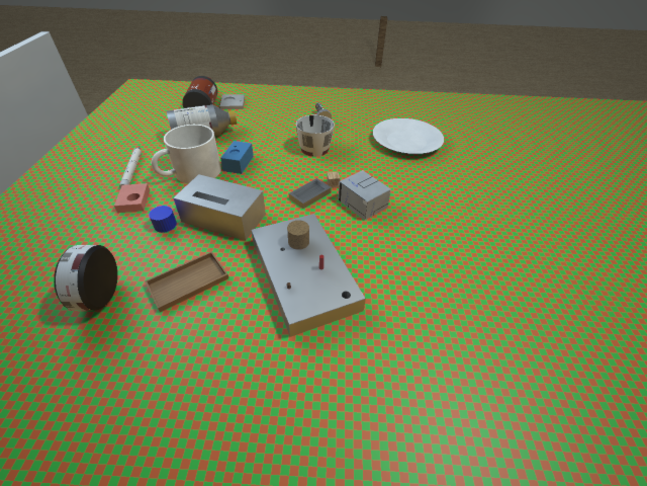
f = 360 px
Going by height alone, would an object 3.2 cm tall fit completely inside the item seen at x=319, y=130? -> Yep.
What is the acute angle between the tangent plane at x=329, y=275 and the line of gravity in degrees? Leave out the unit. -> 90
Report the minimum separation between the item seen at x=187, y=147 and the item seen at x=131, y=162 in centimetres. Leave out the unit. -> 5.9
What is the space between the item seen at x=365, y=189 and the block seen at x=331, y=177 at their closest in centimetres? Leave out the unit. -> 2.7
